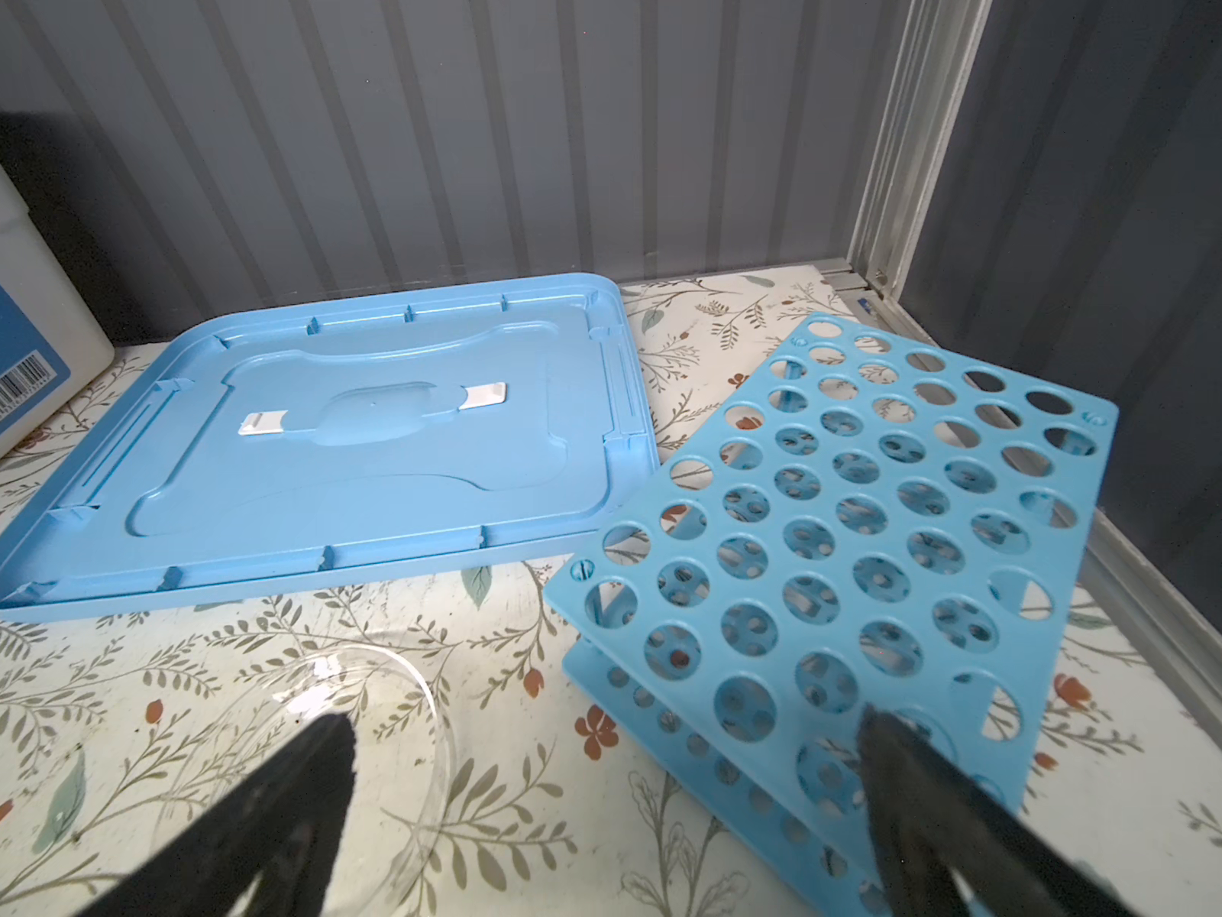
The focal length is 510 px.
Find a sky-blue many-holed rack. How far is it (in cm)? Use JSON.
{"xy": [839, 562], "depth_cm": 16.6}
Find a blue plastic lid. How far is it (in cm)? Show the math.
Position in the image: (396, 434)
Edges: (46, 482), (646, 400)
Span in pixels = sqrt((646 - 46)^2 + (482 - 400)^2) = 606 px
Physical span ≈ 33.6 cm
Distance = focal length * physical span / span in pixels = 510 * 33.6 / 606 = 28.3 cm
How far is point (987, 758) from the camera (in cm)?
12.6
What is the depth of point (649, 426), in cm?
27.7
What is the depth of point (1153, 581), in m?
0.262
